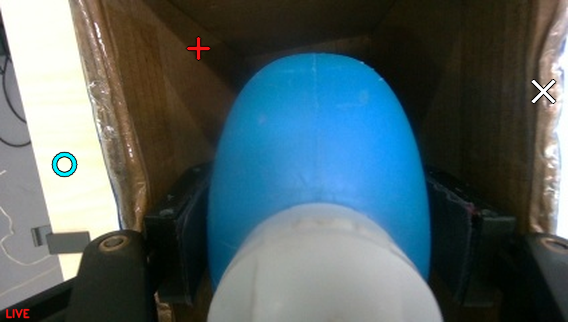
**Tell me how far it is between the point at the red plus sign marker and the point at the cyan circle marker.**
216mm

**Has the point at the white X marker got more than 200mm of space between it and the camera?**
no

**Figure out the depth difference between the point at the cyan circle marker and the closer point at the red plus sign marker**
136mm

